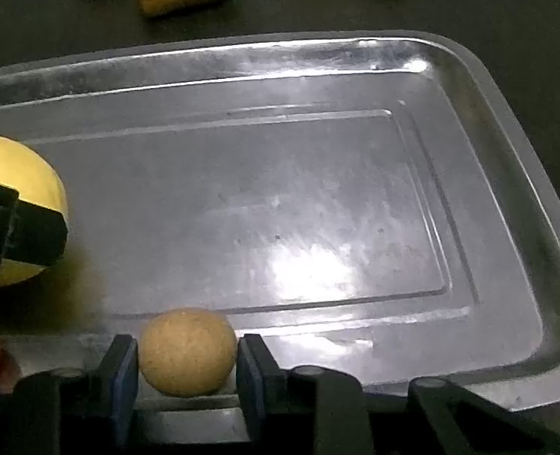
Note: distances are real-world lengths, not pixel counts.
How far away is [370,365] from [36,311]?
0.12 meters

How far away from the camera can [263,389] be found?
0.341ft

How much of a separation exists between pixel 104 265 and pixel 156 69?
4.55 inches

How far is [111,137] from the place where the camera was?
25.6cm

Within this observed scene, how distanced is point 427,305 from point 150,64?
0.585 ft

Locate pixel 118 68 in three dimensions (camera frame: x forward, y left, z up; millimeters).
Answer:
(272, 81, 82)

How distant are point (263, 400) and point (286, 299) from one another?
0.10 m

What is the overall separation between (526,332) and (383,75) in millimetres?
153

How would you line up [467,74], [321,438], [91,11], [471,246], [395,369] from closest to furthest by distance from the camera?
[321,438] → [395,369] → [471,246] → [467,74] → [91,11]

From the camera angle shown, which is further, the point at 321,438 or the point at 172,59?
the point at 172,59

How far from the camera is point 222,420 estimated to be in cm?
13.8

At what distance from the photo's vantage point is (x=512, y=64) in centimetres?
29.8

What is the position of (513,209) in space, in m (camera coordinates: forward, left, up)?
(0.221, -0.099, 0.007)

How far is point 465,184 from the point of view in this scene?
23.6 cm

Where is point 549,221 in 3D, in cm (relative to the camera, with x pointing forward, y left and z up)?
(20.1, -10.6, 0.2)

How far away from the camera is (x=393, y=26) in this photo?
31.9 cm

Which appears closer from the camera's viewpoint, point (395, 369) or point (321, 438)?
point (321, 438)

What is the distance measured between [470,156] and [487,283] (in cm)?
6.8

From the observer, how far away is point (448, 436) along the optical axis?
7.7 cm

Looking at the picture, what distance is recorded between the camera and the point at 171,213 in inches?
8.91

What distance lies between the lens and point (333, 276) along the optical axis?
20.7 centimetres

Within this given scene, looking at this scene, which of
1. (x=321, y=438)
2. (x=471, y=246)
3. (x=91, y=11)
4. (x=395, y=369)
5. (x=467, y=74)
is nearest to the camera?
(x=321, y=438)

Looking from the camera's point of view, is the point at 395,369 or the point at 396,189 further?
the point at 396,189
